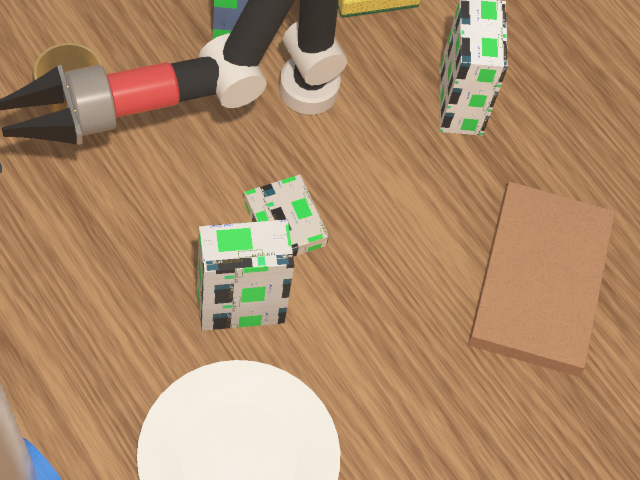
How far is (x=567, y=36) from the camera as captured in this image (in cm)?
189.5

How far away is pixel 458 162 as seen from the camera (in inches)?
70.28

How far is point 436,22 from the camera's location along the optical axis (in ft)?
6.187

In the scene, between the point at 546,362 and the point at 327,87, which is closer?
the point at 546,362

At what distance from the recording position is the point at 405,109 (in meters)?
1.816

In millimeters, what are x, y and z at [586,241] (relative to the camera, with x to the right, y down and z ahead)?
(330, 2, 1716)

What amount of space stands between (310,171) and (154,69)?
0.276m

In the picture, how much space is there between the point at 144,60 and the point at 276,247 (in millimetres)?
419

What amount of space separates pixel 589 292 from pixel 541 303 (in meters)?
0.063

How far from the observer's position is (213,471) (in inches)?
61.47

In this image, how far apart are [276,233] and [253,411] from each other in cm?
21.7

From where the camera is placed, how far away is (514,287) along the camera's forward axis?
5.503ft

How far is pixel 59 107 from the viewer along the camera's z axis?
5.600 feet

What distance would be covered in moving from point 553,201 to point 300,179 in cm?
31.8

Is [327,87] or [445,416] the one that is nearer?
[445,416]

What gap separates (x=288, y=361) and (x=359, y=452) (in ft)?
0.451

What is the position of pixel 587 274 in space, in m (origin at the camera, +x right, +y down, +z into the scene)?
(0.327, 0.042, 1.695)

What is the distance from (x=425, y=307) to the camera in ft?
5.528

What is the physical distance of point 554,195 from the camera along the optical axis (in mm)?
1743

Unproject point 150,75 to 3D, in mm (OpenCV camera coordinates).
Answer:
(-192, -186, 1570)
